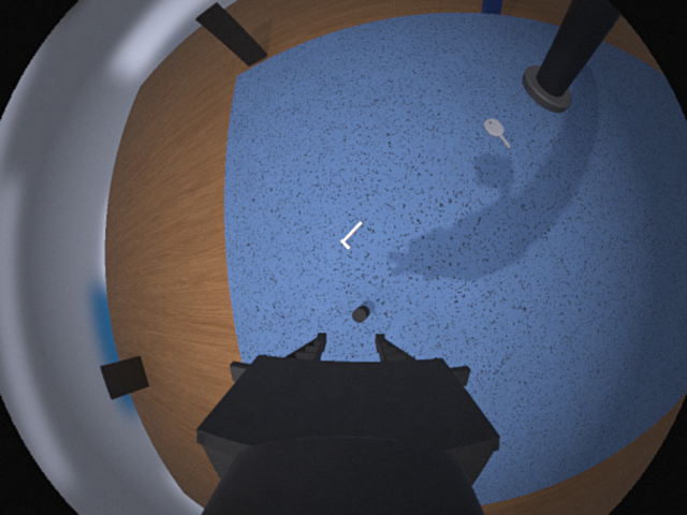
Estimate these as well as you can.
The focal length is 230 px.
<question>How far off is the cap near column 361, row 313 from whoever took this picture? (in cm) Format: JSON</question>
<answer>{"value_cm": 26.3}</answer>
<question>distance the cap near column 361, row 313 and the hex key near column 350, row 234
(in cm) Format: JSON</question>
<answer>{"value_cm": 9.9}</answer>
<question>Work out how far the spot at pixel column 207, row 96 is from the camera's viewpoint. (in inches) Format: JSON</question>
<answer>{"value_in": 59.4}</answer>
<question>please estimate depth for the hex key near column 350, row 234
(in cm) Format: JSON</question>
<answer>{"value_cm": 28.7}</answer>
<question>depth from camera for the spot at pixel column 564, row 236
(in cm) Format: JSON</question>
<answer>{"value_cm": 20.1}</answer>
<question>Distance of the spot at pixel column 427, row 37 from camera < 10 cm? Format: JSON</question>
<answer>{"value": false}</answer>
